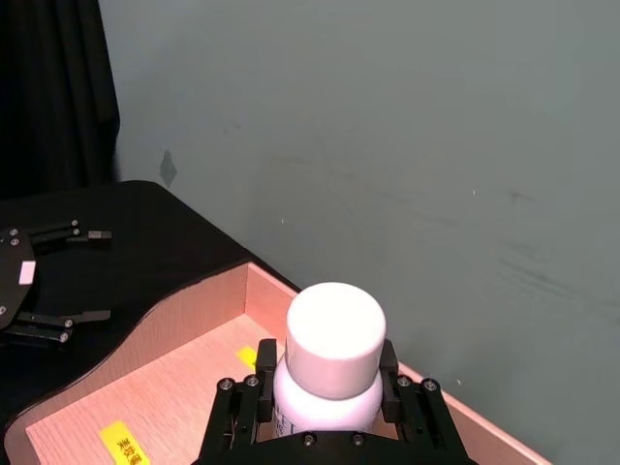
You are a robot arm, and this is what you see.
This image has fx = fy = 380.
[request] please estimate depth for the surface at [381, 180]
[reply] I'd say 403 mm.
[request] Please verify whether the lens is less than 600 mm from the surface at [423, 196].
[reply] Yes.
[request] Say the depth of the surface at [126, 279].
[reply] Somewhere near 506 mm.
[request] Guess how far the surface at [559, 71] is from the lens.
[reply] The camera is 269 mm from the surface at [559, 71].
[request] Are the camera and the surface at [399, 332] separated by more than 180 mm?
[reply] Yes.
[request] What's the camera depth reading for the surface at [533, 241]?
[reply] Roughly 312 mm from the viewpoint.
